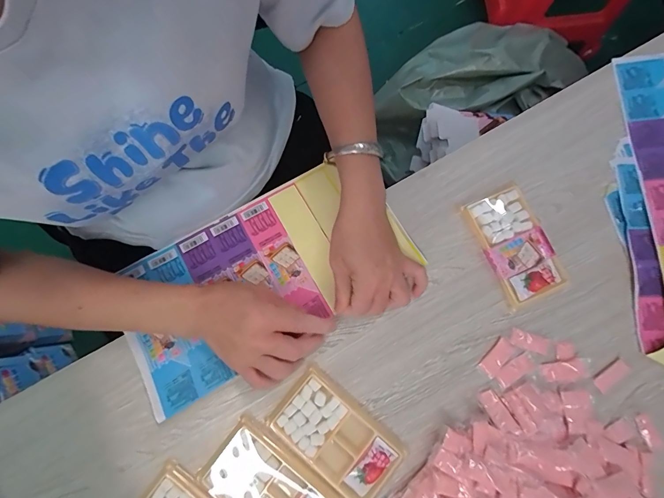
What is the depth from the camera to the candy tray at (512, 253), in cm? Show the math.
Opposite edges: (491, 194), (542, 294)
Physical size across the view ≈ 12.9 cm
Apparent size = √((542 − 491)² + (294 − 194)²) = 112 px
Focal length ≈ 340 px
Depth = focal length × physical size / apparent size = 340 × 12.9 / 112 = 39.2 cm
